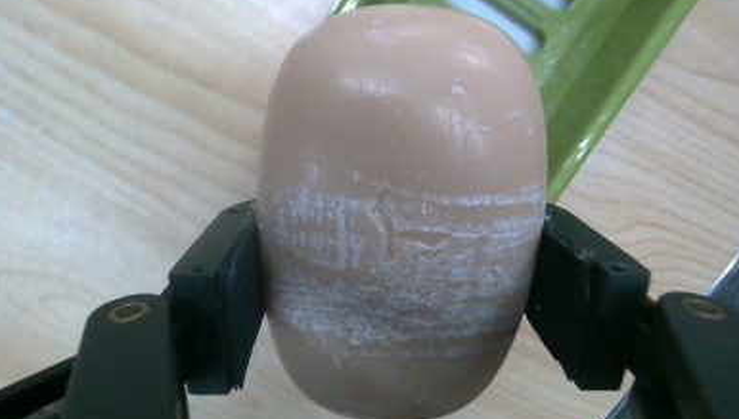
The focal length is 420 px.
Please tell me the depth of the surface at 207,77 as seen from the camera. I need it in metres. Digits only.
0.155
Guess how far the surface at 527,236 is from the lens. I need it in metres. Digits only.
0.077
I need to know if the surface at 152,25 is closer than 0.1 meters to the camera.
No.
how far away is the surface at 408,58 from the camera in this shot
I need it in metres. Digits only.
0.066
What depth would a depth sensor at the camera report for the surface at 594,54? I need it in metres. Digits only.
0.151
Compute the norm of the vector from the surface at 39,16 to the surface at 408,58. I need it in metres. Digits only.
0.158
